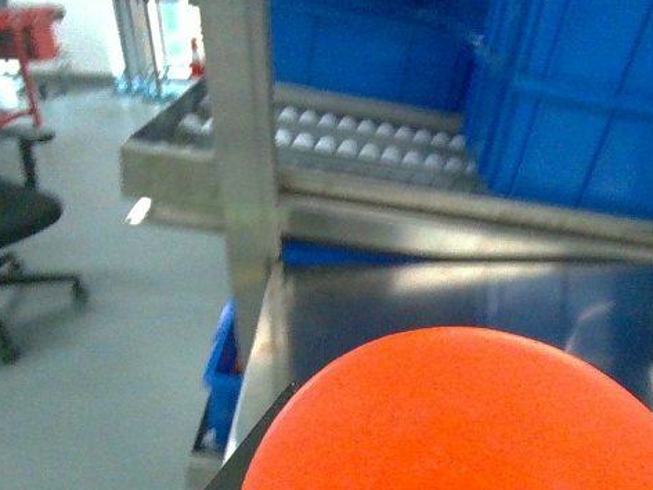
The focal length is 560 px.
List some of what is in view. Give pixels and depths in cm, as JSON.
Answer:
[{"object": "orange ball", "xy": [483, 478], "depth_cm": 5.9}]

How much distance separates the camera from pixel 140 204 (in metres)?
0.804

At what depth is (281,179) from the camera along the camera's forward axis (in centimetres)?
71.6

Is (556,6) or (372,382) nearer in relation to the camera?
(372,382)

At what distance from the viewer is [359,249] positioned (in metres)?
0.715

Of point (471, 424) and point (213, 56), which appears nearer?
point (471, 424)

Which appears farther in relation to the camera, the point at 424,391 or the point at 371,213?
the point at 371,213

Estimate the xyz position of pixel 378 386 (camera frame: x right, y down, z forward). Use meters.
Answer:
(0.007, 0.018, 0.070)

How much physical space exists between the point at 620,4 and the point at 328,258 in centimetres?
47.1

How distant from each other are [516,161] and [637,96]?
169 mm

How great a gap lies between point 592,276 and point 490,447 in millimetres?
678

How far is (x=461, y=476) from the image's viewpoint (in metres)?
0.059

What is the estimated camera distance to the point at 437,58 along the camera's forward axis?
3.742 ft

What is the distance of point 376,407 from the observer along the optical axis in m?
0.068

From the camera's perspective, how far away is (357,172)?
857 mm

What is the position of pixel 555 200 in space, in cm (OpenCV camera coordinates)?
(32.2, -6.4, 76.0)

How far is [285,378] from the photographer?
0.508 metres

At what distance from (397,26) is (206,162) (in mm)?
599
